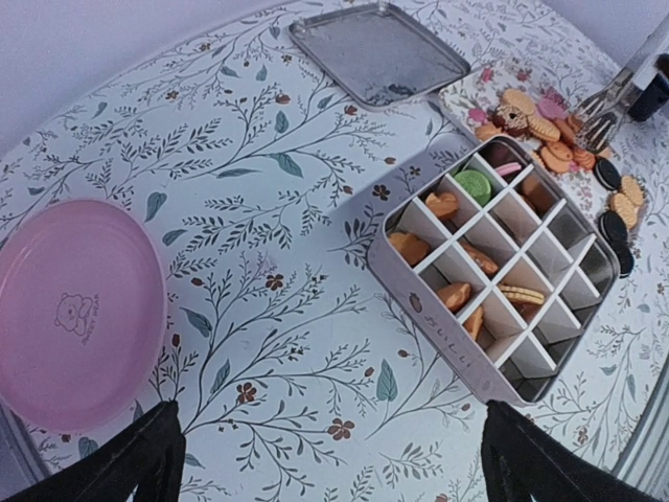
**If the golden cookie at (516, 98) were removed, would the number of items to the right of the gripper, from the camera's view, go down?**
Yes

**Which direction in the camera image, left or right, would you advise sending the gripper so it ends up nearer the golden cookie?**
Right

